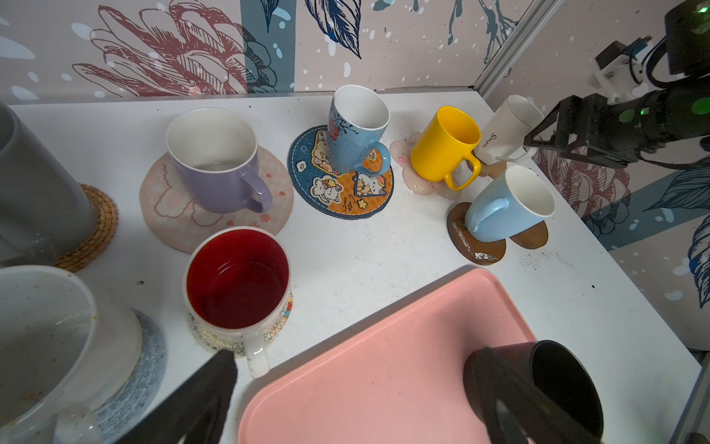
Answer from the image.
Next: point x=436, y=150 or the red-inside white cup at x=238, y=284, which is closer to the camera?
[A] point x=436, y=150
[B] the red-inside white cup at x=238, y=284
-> B
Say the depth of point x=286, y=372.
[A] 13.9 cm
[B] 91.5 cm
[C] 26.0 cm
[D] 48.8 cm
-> C
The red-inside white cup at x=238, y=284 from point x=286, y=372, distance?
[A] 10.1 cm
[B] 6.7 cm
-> A
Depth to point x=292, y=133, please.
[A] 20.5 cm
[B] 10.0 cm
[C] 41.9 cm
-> C
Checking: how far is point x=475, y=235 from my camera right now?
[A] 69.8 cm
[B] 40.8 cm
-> B
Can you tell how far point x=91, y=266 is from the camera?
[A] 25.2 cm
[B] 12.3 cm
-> A
